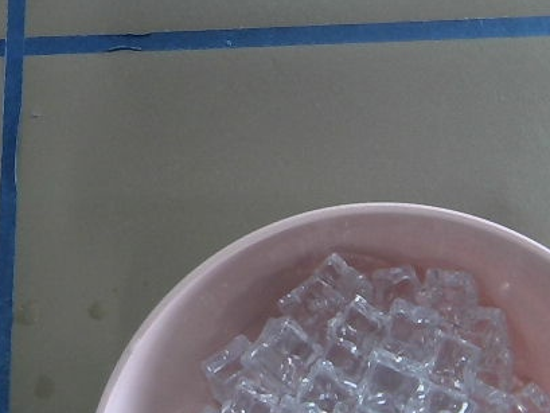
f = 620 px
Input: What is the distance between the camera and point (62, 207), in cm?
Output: 31.6 centimeters
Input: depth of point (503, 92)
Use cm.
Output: 31.4 centimeters
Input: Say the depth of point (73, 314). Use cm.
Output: 31.3 centimeters
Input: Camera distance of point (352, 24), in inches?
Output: 12.5 inches
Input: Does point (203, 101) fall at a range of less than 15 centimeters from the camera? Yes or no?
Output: no
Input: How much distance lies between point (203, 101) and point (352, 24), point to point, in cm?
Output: 8.7 centimeters
